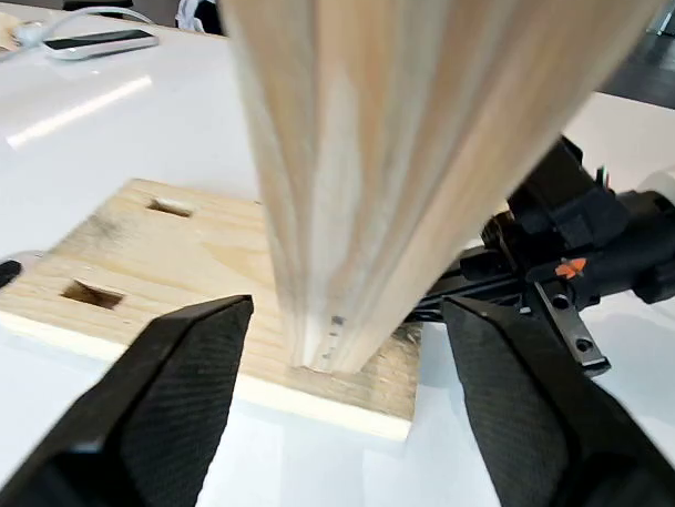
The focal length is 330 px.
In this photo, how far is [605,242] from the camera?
0.493 feet

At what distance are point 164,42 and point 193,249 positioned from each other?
528mm

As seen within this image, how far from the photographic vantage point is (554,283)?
15.5cm

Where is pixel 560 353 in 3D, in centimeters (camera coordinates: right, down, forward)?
(4.1, 1.8, 6.0)

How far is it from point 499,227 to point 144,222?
21.6cm

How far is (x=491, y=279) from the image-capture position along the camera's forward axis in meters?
0.17

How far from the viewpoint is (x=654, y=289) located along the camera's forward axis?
15.8 centimetres

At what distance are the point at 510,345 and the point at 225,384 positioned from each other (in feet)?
0.21

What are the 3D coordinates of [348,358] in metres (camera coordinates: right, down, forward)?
(0.005, 0.048, 0.149)

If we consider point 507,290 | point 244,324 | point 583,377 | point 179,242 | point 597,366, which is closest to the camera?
point 583,377

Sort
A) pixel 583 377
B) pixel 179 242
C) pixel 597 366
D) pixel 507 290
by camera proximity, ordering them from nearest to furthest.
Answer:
pixel 583 377 → pixel 597 366 → pixel 507 290 → pixel 179 242

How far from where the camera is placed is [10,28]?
1.892 ft

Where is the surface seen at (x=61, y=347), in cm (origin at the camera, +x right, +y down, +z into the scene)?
(-15.2, 5.2, 18.4)

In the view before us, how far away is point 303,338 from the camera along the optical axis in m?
0.14

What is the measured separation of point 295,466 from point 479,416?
111 mm

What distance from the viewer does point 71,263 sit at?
20.0 cm

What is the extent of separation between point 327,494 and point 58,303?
171 millimetres

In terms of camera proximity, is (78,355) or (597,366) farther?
(78,355)

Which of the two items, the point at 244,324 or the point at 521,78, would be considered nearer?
the point at 521,78

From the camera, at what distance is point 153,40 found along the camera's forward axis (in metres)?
0.57

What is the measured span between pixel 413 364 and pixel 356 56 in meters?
0.15

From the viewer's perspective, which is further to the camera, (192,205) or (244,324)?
(192,205)

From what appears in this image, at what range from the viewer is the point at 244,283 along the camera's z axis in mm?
197
